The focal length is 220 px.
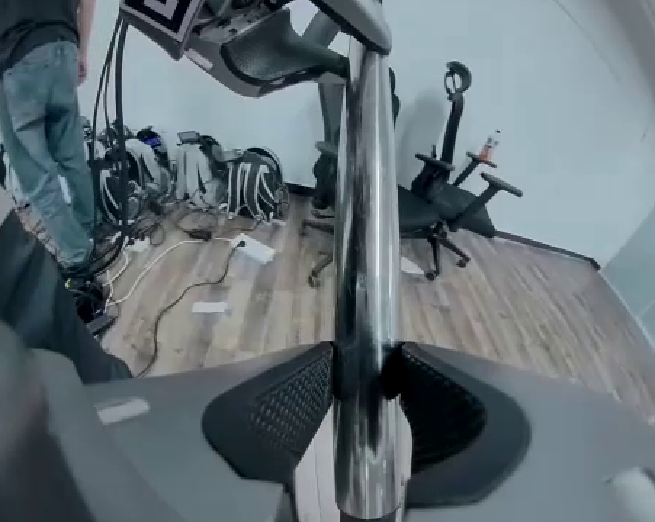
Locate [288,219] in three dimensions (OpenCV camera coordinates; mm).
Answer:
(-273, -280, 1511)

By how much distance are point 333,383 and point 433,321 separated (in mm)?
1200

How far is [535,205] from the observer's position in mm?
1670

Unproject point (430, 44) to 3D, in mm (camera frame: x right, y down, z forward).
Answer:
(582, -1374, 906)

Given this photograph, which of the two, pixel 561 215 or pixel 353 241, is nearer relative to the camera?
pixel 353 241

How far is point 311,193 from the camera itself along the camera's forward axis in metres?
1.753

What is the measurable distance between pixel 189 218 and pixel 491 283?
2208 mm

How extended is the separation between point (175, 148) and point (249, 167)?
1.850 feet

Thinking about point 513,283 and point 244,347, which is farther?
point 513,283

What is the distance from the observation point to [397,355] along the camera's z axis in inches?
3.80

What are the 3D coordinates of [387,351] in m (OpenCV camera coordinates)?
(0.026, 0.043, 0.096)

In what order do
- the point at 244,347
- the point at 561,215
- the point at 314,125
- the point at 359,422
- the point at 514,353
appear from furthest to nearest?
the point at 561,215
the point at 314,125
the point at 514,353
the point at 244,347
the point at 359,422

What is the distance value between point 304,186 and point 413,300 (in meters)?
1.187

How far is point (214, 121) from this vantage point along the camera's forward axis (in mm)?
1338

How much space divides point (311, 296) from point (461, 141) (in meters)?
1.572

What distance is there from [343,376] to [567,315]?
2521mm

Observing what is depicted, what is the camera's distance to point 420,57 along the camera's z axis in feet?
3.212

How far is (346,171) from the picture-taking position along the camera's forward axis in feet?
0.351

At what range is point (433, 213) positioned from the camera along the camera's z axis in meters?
0.967

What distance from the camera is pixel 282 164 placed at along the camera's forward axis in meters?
1.586

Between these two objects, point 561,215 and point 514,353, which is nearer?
point 514,353

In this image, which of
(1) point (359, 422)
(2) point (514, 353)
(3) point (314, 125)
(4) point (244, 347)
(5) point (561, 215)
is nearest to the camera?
(1) point (359, 422)

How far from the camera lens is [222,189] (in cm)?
135.1
